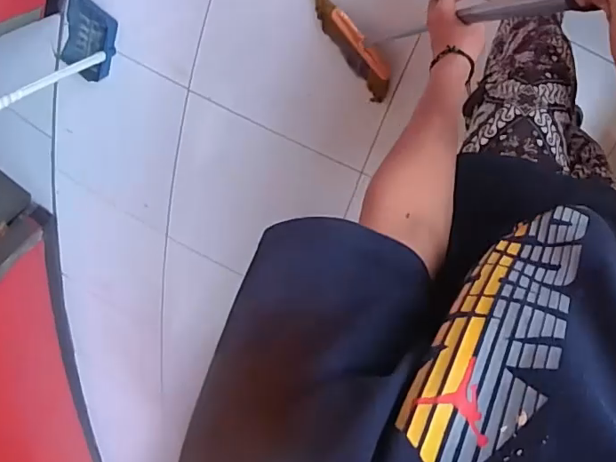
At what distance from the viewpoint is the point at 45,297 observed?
2372 mm

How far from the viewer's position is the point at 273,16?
141.6 cm

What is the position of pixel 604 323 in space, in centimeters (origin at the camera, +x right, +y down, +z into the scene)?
(16.6, 5.8, 28.0)

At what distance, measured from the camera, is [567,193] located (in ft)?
1.79

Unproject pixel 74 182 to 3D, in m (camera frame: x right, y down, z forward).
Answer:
(-0.990, -0.151, 2.112)

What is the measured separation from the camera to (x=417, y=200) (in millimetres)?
449

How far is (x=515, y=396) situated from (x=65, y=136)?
213.0 centimetres

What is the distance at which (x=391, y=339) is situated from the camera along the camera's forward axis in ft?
0.87

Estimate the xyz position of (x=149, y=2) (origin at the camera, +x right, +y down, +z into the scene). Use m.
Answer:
(-0.544, -0.653, 1.553)

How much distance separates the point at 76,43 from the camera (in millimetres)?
1740

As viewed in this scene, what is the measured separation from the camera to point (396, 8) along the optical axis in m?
1.28

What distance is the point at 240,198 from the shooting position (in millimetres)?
1797

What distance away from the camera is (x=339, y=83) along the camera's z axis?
1.43 metres
